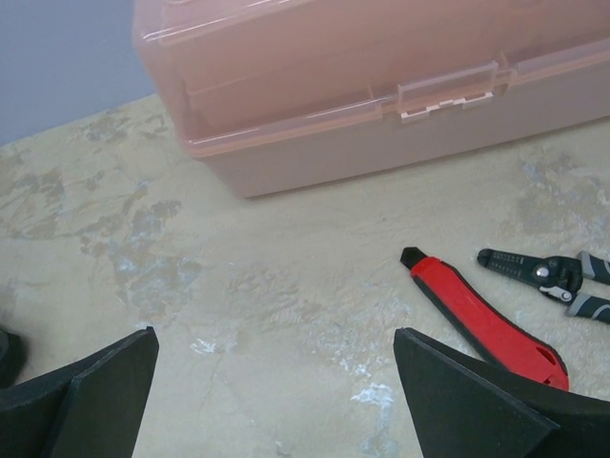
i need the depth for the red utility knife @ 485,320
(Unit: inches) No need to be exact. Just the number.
13
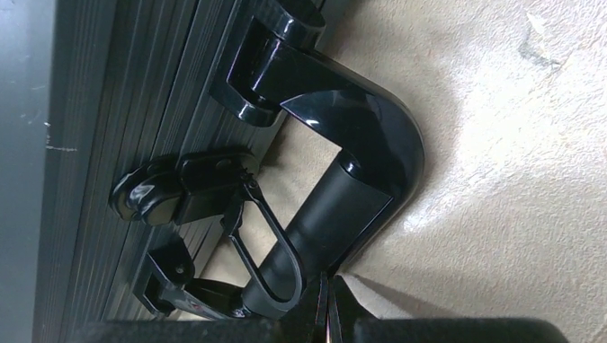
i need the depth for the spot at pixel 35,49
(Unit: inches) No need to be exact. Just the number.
3
